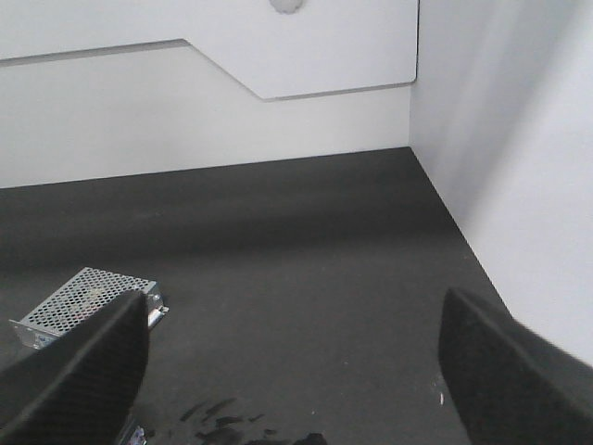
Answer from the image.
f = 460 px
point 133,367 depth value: 11 cm
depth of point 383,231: 63 cm
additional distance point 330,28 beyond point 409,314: 23 cm
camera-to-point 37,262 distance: 66 cm
